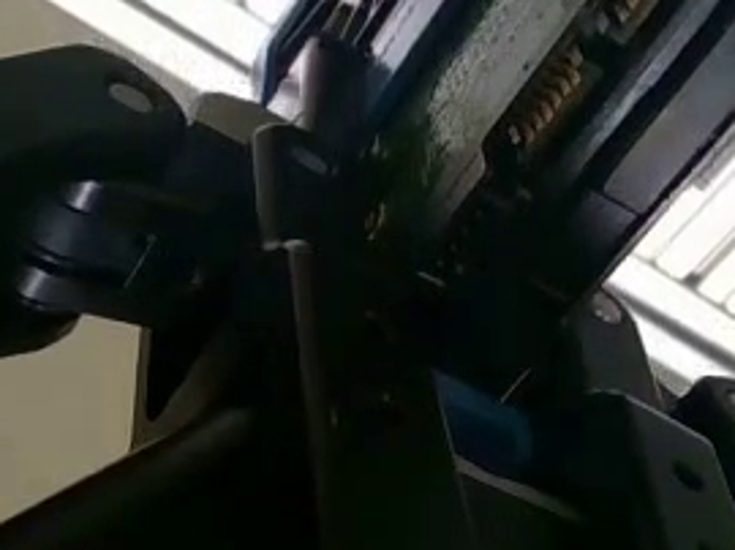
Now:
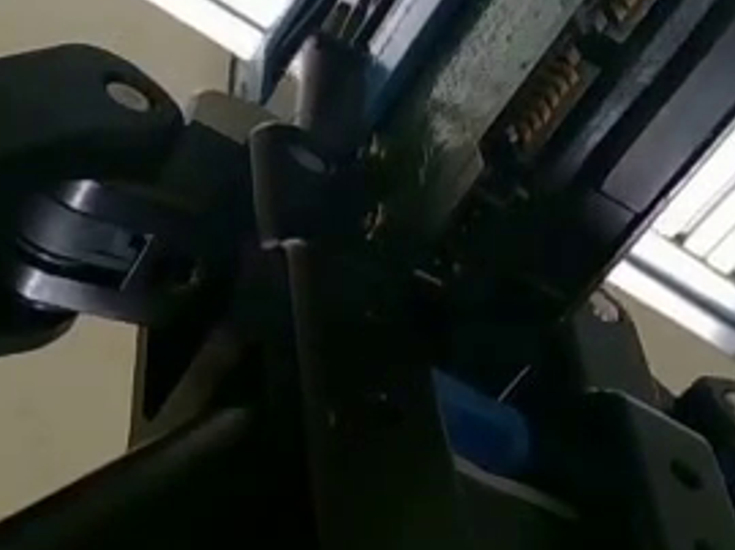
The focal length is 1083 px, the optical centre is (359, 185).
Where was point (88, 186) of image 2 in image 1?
moved
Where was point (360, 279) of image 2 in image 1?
on the gripper
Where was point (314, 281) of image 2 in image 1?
on the gripper
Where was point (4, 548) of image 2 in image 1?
on the gripper
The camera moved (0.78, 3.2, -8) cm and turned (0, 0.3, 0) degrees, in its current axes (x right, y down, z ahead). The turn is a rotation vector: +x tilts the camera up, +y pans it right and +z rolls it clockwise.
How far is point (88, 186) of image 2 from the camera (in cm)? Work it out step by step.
Match in image 1: it moved, so can't triangulate
Depth by eye ~ 10.4 cm
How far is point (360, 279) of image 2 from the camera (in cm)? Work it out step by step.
Match in image 1: it moves with the camera, so can't triangulate
Depth by eye ~ 10.2 cm
